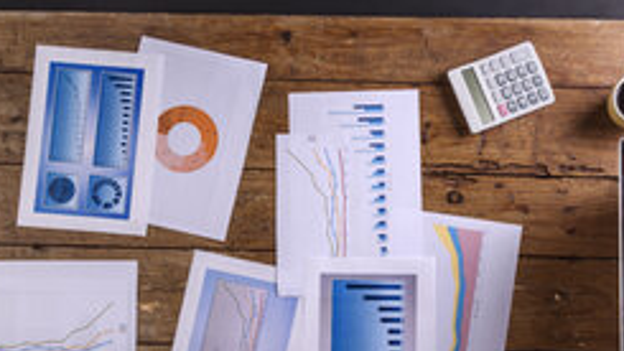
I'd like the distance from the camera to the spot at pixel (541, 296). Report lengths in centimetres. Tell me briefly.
The range from the camera to the spot at pixel (541, 296) is 131 cm.

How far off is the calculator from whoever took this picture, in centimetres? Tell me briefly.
Measured from the camera, the calculator is 131 cm away.

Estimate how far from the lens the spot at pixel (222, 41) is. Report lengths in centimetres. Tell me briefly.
In camera coordinates, the spot at pixel (222, 41) has a depth of 133 cm.

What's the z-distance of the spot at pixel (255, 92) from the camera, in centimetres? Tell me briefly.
Seen from the camera, the spot at pixel (255, 92) lies at a depth of 133 cm.

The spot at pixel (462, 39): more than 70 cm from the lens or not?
Yes

